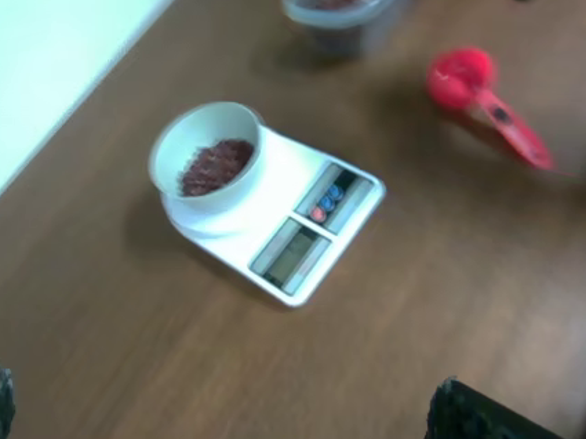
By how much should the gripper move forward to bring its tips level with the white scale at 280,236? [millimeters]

330

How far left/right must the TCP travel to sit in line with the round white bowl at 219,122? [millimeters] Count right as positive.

-9

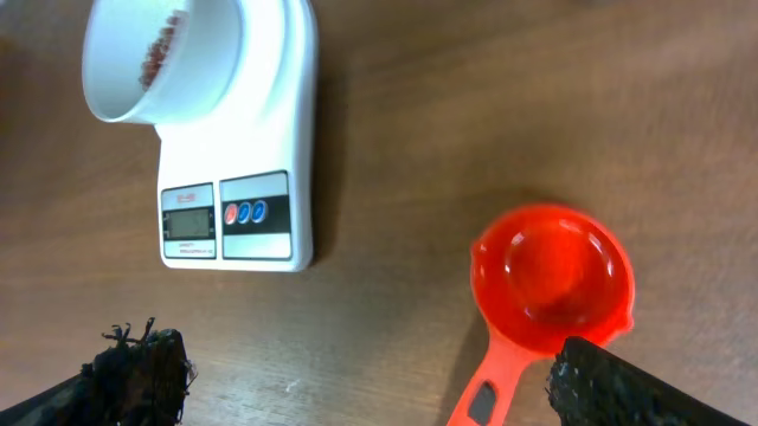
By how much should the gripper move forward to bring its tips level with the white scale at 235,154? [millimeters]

183

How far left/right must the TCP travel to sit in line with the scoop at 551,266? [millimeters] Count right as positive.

74

